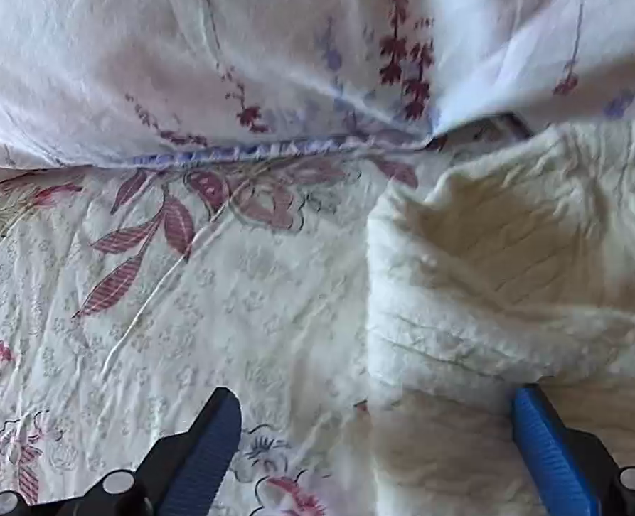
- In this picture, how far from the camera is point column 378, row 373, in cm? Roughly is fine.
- The camera is 11 centimetres from point column 378, row 373.
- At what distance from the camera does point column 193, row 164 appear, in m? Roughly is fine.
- About 0.19 metres.
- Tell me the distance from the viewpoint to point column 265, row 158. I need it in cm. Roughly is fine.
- Estimated at 19 centimetres.
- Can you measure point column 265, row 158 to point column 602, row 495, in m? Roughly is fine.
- Roughly 0.17 metres.
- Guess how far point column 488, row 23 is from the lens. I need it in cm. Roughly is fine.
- 11 centimetres from the camera.
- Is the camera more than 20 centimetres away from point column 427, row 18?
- No
